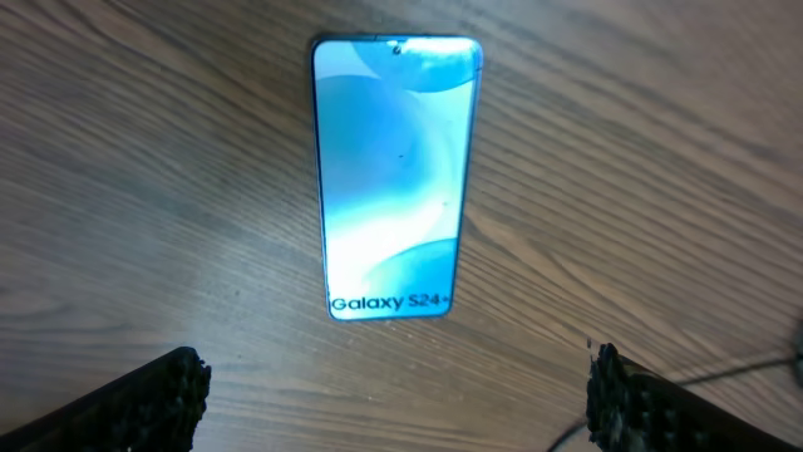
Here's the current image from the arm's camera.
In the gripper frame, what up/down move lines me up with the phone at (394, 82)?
up: 5.0 cm
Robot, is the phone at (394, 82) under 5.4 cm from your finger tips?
no
